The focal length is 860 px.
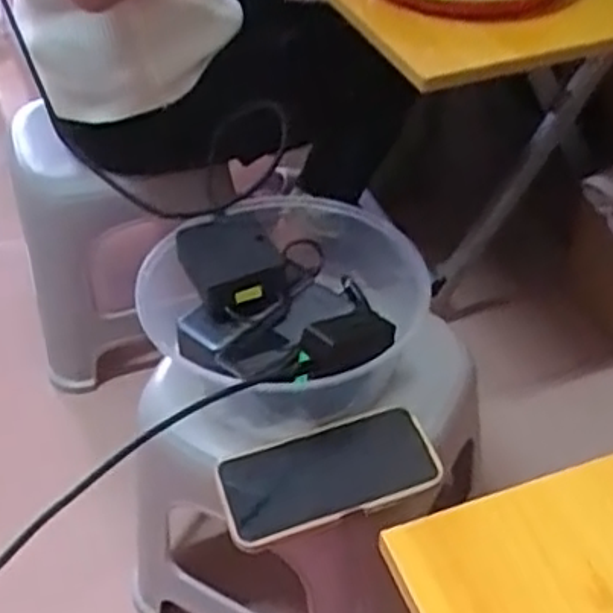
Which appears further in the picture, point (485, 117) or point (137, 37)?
point (485, 117)

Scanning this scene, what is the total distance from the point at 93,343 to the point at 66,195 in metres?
0.216

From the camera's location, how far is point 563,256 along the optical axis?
1.329 metres

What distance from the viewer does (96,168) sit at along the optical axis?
957 mm

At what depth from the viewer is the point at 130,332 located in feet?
3.710

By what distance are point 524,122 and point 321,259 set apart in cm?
52.2

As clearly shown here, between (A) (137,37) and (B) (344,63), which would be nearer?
(A) (137,37)

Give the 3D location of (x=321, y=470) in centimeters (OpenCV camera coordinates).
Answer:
(1.3, 14.0, 73.5)

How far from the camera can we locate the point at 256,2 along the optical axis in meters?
1.491

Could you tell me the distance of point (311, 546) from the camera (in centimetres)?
72.0

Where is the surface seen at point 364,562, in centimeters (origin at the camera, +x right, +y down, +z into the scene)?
(4.9, 21.8, 73.8)

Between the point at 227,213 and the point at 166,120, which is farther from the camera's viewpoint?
the point at 166,120

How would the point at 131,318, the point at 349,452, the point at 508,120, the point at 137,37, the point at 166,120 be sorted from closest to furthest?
1. the point at 349,452
2. the point at 137,37
3. the point at 166,120
4. the point at 131,318
5. the point at 508,120

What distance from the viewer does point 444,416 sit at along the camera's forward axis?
73.7 centimetres

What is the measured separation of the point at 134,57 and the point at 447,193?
666 mm

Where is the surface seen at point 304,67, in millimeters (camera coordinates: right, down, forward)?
(-2, -284, 1013)

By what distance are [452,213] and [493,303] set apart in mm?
161

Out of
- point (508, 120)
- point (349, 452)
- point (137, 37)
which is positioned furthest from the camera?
point (508, 120)

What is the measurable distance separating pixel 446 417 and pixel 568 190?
658mm

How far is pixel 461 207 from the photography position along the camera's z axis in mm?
1371

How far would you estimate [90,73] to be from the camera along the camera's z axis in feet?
2.936

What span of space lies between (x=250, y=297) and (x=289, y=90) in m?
0.382

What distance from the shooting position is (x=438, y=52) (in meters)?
0.898
